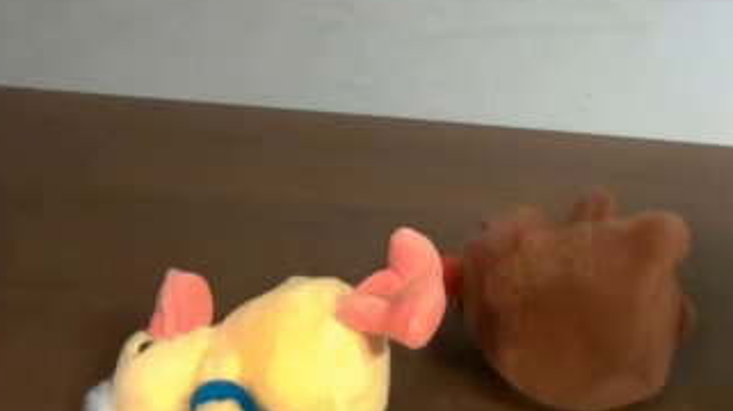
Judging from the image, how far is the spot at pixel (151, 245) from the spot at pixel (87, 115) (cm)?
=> The direct distance between the spot at pixel (151, 245) and the spot at pixel (87, 115) works out to 20.6 cm.
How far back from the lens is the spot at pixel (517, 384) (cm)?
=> The spot at pixel (517, 384) appears at a camera distance of 33.0 cm.
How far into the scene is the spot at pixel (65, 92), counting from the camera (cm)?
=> The spot at pixel (65, 92) lies at roughly 65.3 cm from the camera.
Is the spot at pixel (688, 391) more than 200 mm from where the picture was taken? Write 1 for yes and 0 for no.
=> 1
